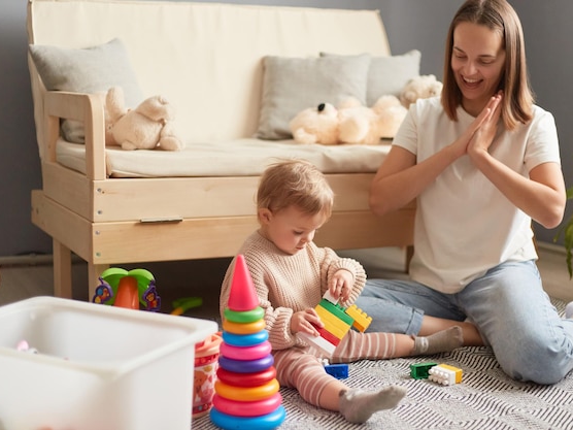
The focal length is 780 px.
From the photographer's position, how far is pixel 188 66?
2.56 metres

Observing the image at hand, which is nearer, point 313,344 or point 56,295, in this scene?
point 313,344

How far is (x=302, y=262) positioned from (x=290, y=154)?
0.54 metres

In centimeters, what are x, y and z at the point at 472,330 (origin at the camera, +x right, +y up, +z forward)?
(43, -27, 181)

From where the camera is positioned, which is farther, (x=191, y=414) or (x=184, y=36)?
(x=184, y=36)

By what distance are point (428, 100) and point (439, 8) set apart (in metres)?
1.41

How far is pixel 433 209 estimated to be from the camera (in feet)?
6.14

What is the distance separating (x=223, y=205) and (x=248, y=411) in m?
0.73

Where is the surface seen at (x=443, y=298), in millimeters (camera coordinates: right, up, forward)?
(372, -198, 1839)

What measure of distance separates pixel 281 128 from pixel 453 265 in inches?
36.5

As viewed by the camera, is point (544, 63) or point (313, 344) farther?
point (544, 63)

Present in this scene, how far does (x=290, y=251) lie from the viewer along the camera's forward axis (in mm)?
1571

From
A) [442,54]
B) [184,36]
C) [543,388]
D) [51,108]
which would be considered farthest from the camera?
[442,54]

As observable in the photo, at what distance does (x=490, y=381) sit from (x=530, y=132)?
57 centimetres

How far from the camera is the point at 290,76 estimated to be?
2586mm

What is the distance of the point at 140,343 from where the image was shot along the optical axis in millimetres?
1303

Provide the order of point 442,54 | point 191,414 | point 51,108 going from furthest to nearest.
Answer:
point 442,54, point 51,108, point 191,414

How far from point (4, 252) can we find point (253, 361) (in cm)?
160

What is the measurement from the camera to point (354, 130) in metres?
2.33

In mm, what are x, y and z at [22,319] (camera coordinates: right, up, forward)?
(-455, -179, 1345)

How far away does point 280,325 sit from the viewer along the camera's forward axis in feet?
4.82

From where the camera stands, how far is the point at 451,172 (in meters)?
1.85

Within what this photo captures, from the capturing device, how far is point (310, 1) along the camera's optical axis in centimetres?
297
